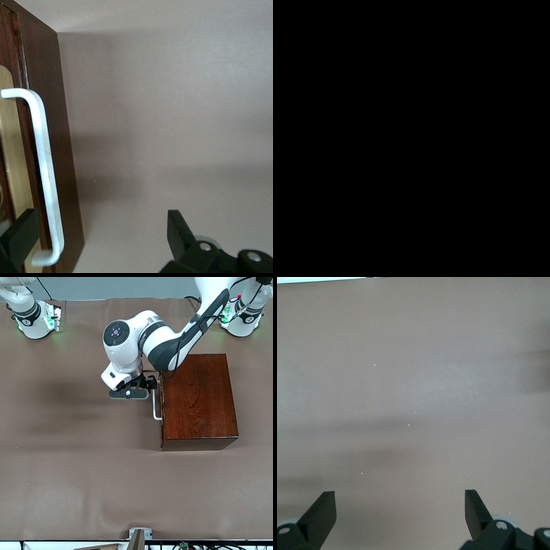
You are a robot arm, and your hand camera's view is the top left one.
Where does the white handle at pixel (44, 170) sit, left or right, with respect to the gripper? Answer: left
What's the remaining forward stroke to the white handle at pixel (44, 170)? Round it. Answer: 3cm
